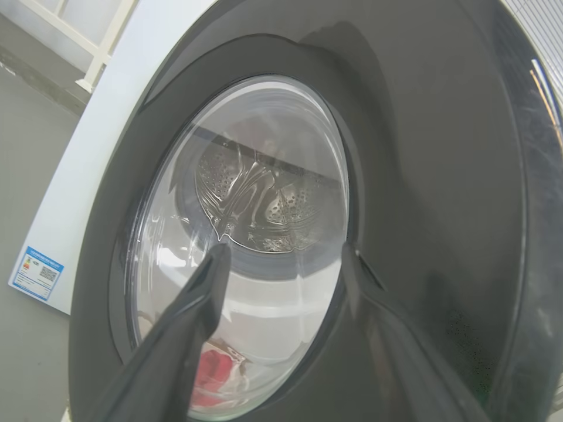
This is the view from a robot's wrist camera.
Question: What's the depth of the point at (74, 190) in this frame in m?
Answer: ~0.427 metres.

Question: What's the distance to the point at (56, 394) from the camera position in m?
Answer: ~0.456 metres.

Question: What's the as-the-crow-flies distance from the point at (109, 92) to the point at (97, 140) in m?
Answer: ~0.069 metres.

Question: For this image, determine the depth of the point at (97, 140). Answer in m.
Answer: ~0.399 metres.

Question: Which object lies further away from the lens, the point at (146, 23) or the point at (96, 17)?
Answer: The point at (96, 17).

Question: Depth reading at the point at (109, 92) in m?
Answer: ~0.376 metres.

